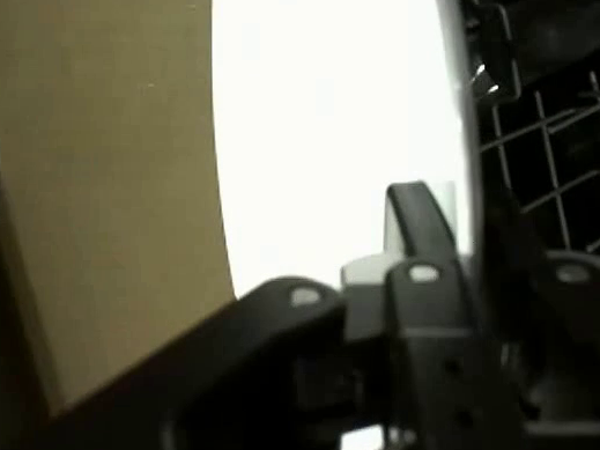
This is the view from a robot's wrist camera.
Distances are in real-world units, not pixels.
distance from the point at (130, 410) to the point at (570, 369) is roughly 60 millimetres
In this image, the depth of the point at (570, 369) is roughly 118 millimetres.
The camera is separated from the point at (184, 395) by 101 millimetres.
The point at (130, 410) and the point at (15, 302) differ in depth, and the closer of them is the point at (130, 410).
